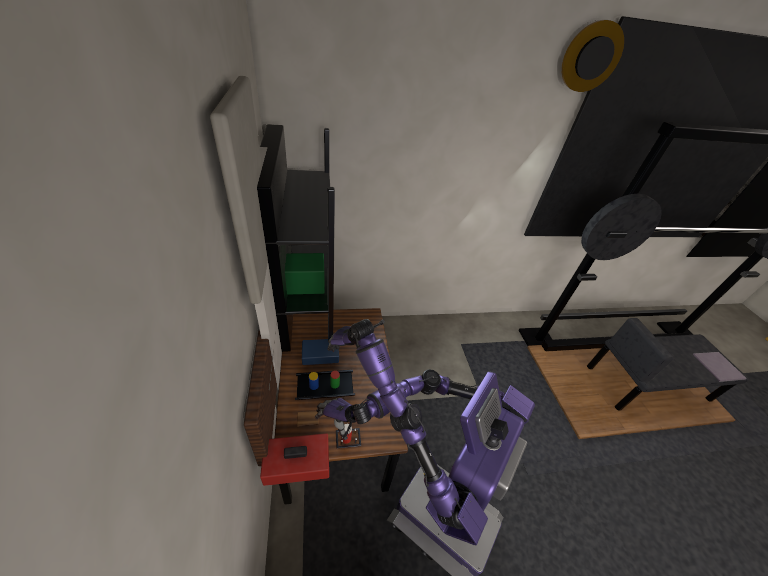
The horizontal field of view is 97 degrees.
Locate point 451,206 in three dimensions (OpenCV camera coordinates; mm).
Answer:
(650, -785, 3299)

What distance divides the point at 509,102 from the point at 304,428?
2.884 meters

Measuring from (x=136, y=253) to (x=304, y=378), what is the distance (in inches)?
74.02

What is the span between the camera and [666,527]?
2789 millimetres

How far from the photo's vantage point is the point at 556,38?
2474 mm

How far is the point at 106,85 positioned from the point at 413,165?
2501 millimetres

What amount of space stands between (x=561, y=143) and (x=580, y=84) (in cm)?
50.6

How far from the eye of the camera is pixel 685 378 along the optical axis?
3.309 m

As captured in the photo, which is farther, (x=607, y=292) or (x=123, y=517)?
(x=607, y=292)

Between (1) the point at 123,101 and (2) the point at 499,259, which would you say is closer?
(1) the point at 123,101

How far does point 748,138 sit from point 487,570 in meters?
3.781

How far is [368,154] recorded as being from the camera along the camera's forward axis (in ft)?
9.324

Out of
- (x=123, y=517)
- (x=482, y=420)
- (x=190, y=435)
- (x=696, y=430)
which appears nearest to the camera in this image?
(x=123, y=517)

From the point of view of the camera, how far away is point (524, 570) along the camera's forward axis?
2479mm

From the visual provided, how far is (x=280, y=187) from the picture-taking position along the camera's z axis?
2216mm

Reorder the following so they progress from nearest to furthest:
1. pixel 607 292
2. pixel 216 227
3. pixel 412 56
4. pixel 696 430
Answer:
1. pixel 216 227
2. pixel 412 56
3. pixel 696 430
4. pixel 607 292

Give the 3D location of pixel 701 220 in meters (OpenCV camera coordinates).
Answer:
(3.486, -0.741, 3.758)

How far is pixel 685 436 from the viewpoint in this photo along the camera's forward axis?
134.47 inches

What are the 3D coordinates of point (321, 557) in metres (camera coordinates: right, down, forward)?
(-0.440, 1.899, 2.412)

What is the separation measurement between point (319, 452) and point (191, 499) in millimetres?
1018

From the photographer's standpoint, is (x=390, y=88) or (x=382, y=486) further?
(x=382, y=486)

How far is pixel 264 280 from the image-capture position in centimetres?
194.6

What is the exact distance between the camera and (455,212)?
3351 mm
